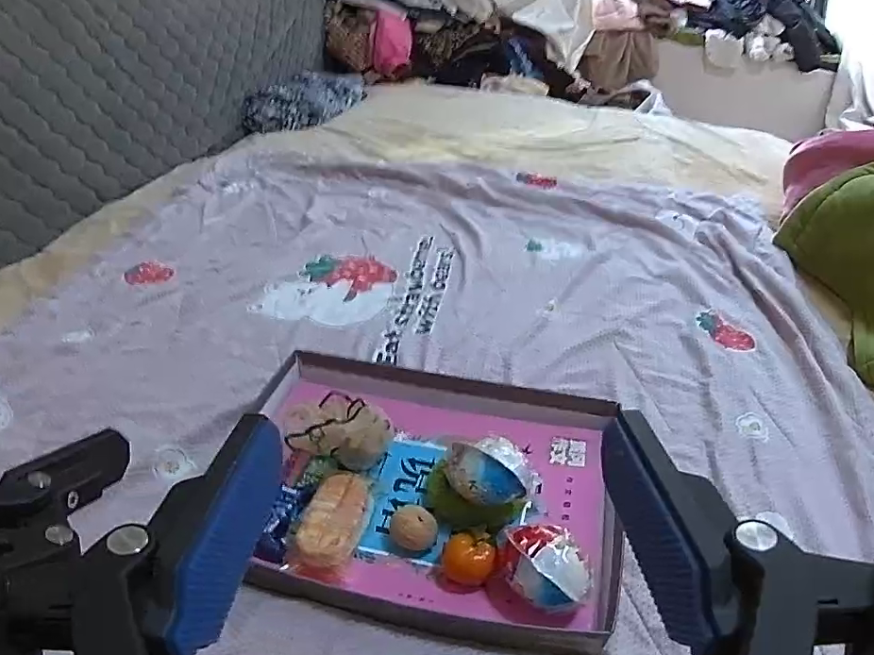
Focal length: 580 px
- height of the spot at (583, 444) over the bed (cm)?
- approx. 0.0 centimeters
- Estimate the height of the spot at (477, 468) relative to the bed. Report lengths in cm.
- approx. 5.0 centimeters
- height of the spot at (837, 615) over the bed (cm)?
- approx. 27.7 centimeters
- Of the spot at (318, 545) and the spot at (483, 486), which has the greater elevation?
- the spot at (483, 486)
